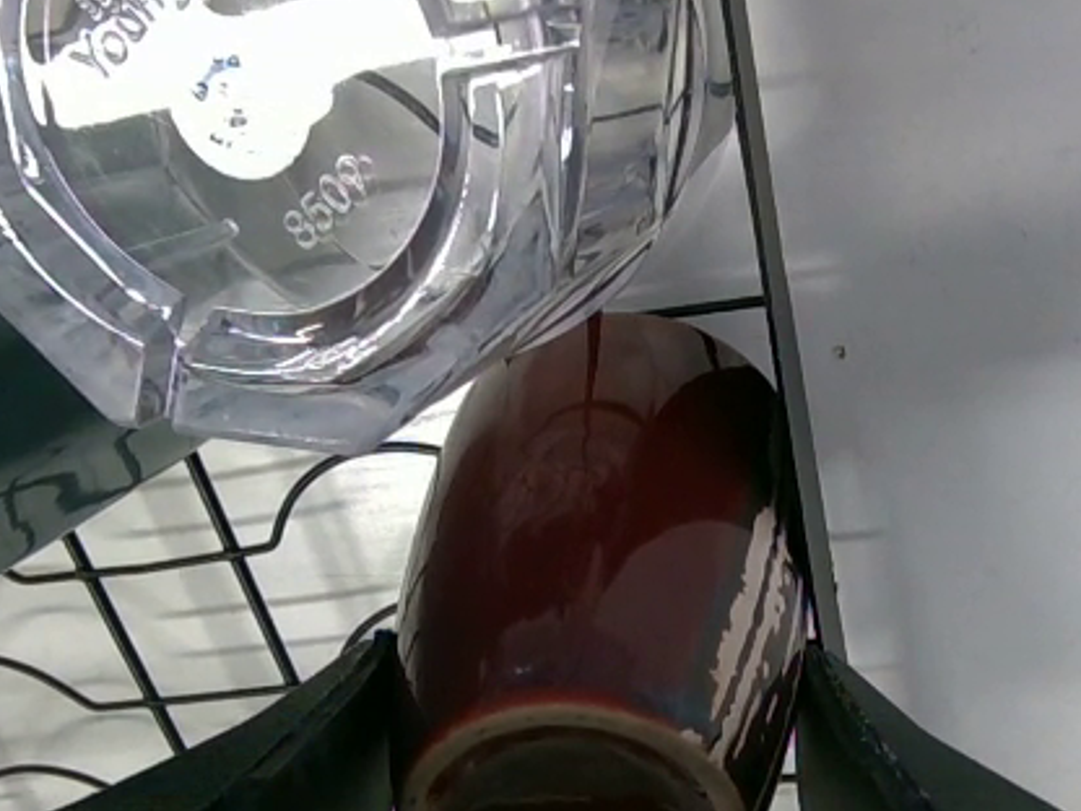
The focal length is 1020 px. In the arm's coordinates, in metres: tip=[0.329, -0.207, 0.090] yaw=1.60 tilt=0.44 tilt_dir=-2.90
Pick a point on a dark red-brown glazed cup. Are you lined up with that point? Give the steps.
Dark red-brown glazed cup: at (596, 567)
Spot straight below the gripper: (603, 668)
Offset right in the image ≈ 0.002 m
Offset up in the image ≈ 0.025 m
Image right, in the arm's axes = (cos(yaw), sin(yaw)) = (cos(1.60), sin(1.60)) = (-0.029, 1.000)
Image up, in the arm's axes = (-sin(yaw), cos(yaw)) = (-1.000, -0.029)
Move = offset right * image right + offset up * image up = 0.002 * (-0.029, 1.000) + 0.025 * (-1.000, -0.029) = (-0.025, 0.001) m
Goal = tip + move = (0.329, -0.207) + (-0.025, 0.001) = (0.304, -0.206) m
Distance to move = sqrt((-0.025)^2 + 0.001^2) = 0.025 m
Lined up (within 0.02 m)? 0.025 >= 0.02, so no
